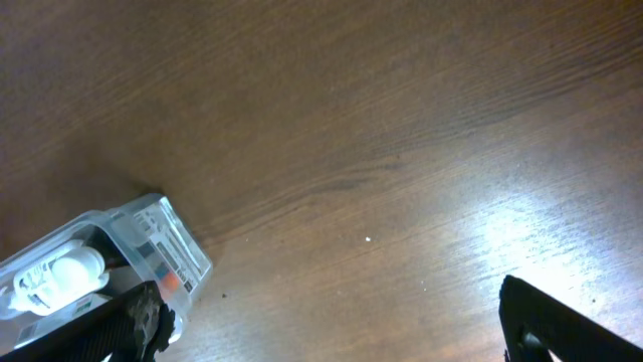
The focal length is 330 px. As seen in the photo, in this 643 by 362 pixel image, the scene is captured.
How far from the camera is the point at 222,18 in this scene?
29.9 cm

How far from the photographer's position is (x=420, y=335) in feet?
1.22

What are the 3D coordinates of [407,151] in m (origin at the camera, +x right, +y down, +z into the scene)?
(0.086, -0.028, 0.317)

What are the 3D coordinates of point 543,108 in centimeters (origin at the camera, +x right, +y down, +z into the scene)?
(20.5, -6.5, 29.5)

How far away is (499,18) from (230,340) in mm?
445

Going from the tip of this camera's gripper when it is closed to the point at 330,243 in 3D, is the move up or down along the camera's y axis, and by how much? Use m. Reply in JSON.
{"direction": "down", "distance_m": 0.034}

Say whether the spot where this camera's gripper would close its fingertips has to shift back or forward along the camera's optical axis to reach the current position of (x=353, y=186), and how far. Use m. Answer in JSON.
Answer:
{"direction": "forward", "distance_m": 0.236}

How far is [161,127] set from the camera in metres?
0.33

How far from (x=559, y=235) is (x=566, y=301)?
78mm

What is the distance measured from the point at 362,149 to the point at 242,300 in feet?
0.74

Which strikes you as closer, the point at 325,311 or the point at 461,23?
the point at 461,23

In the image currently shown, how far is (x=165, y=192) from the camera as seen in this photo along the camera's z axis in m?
0.35

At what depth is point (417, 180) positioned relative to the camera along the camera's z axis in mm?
324

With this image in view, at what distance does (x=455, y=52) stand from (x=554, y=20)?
83 millimetres

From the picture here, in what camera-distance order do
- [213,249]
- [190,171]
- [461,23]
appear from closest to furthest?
[461,23], [190,171], [213,249]

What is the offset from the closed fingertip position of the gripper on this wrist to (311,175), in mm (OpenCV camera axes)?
(-7, -39, 237)

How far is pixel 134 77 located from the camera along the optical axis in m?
0.32

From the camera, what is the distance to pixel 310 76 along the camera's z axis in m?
0.31

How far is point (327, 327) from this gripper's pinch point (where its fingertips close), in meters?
0.32

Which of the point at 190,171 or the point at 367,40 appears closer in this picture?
the point at 367,40

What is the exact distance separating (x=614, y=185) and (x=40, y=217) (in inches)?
24.02

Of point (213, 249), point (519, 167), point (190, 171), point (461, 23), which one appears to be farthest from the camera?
point (213, 249)

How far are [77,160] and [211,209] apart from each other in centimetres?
15.6

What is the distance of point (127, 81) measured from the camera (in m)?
0.32

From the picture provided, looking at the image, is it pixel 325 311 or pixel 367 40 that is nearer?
pixel 367 40

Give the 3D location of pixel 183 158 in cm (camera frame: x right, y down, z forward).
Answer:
(-14.1, -2.2, 34.0)

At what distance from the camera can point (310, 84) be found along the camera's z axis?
30.8 centimetres
